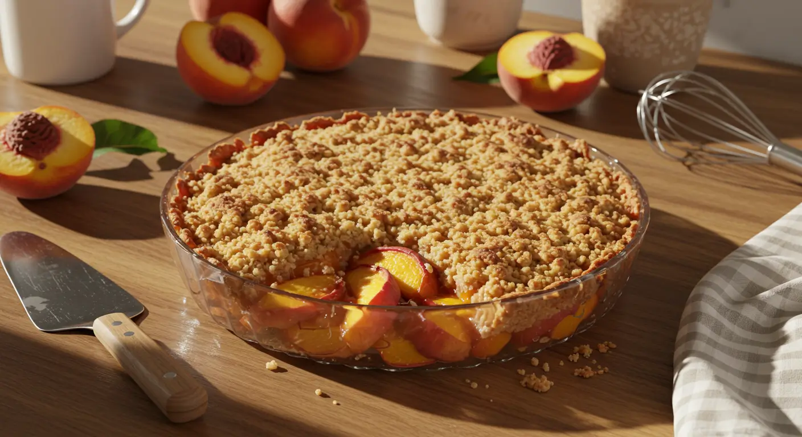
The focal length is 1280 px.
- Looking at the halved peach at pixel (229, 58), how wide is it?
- approx. 72 mm
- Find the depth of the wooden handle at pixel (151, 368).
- approx. 640 mm
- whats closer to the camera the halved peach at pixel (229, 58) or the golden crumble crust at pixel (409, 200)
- the golden crumble crust
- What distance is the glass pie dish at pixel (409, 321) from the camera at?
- approx. 640 mm
